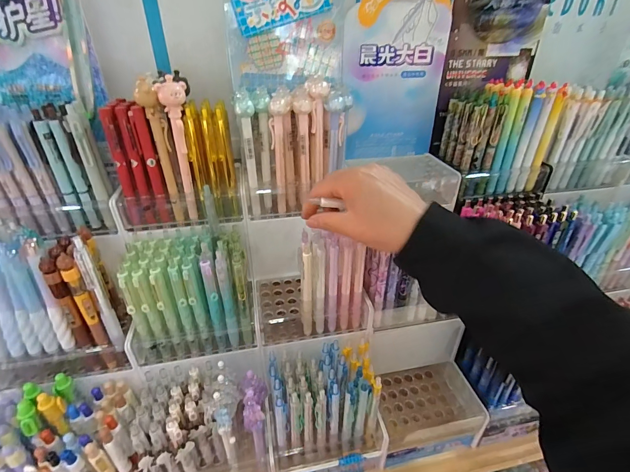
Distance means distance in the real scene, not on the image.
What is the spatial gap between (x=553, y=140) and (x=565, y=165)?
0.165ft

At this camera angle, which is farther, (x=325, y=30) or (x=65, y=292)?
(x=325, y=30)

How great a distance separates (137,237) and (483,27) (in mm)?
497

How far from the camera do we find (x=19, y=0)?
1.029ft

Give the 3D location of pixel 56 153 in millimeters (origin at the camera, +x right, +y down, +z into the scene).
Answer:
(-261, -84, 331)

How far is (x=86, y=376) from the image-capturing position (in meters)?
0.365

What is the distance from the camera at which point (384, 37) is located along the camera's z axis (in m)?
0.404

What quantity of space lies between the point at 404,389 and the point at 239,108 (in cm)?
41.6

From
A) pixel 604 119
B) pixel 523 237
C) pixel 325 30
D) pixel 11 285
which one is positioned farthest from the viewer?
pixel 604 119

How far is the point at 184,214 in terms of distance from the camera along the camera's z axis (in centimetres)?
39.2

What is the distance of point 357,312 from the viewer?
42.0 centimetres

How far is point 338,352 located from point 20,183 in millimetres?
394

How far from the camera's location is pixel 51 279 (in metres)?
0.310

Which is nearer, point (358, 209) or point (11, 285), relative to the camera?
point (358, 209)

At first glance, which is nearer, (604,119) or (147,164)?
(147,164)

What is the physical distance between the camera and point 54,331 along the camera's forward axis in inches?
13.30

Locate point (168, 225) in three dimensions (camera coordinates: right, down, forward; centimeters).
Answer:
(-17.4, -1.2, 38.9)

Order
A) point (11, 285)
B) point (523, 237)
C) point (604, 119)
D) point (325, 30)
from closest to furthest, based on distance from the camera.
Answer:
point (523, 237)
point (11, 285)
point (325, 30)
point (604, 119)

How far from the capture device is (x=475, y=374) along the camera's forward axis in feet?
1.480

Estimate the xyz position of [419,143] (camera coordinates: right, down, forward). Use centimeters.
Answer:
(15.5, -13.7, 48.7)

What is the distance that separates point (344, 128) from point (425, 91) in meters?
0.150

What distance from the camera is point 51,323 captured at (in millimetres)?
334

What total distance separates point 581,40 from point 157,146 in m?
0.659
